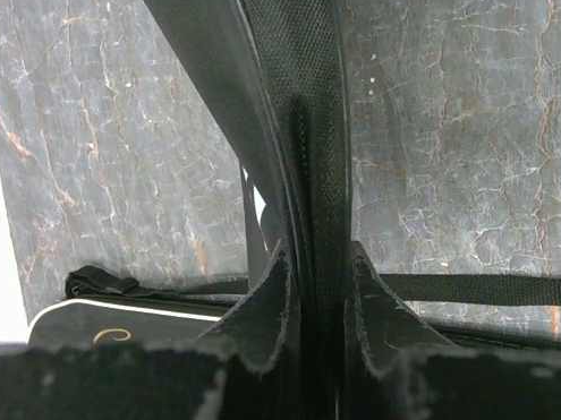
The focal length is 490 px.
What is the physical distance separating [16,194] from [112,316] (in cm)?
17.7

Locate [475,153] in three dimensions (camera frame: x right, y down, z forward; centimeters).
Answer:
(11.0, -3.2, 26.5)

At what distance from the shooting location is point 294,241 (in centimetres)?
9.7

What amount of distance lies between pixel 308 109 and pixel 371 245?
0.242 m

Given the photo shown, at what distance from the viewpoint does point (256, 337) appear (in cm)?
7.9

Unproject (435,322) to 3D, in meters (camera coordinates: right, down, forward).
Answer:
(0.102, 0.074, 0.316)

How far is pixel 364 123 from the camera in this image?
0.976 feet

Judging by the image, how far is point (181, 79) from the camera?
36.6cm

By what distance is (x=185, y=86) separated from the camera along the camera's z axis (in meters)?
0.365

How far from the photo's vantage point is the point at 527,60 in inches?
9.25

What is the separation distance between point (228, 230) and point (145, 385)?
1.176 ft

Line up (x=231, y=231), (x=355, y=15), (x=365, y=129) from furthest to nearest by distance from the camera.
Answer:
(x=231, y=231) → (x=365, y=129) → (x=355, y=15)

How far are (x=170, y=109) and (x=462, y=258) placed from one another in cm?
23.9

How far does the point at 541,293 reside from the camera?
267 millimetres

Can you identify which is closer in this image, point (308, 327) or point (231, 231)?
point (308, 327)

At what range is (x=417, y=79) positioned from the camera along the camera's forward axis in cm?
27.0

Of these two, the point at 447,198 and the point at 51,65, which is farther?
the point at 51,65

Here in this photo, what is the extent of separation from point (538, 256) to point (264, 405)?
0.262 meters

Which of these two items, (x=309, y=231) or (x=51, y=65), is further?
(x=51, y=65)

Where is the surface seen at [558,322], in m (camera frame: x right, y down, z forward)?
(0.162, 0.065, 0.271)

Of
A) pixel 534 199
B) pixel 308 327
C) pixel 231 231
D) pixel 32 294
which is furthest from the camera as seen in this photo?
pixel 32 294

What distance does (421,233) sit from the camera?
0.300 metres

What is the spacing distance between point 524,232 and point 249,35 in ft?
0.757
